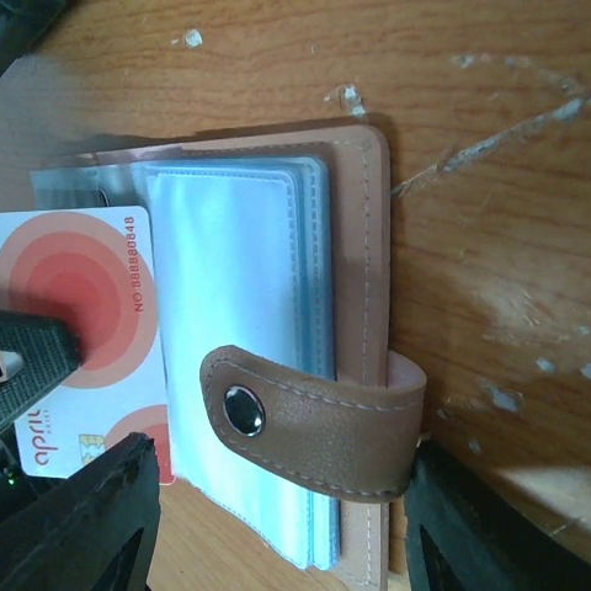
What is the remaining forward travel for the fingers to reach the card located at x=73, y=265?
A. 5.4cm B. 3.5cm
A
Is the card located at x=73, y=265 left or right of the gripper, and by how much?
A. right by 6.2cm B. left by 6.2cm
B
